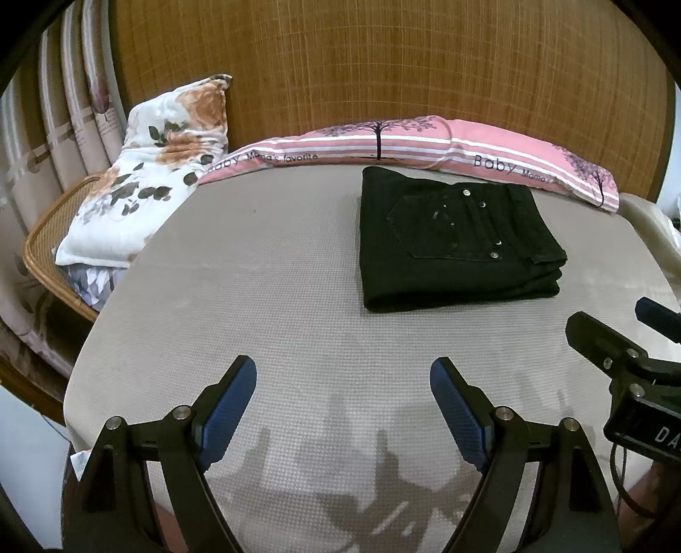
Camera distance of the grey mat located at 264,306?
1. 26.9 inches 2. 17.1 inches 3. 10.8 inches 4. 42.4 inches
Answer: 3.
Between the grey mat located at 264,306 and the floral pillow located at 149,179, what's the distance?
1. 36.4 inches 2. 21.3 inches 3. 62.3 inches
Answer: 2.
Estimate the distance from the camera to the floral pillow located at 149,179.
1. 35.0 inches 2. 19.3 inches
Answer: 2.
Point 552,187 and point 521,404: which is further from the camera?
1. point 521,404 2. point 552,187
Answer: 2.
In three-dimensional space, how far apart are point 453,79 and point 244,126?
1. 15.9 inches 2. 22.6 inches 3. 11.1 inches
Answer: 2.
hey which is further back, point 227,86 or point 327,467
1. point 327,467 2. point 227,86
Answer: 2.
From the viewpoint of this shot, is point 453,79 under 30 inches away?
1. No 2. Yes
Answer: 2.
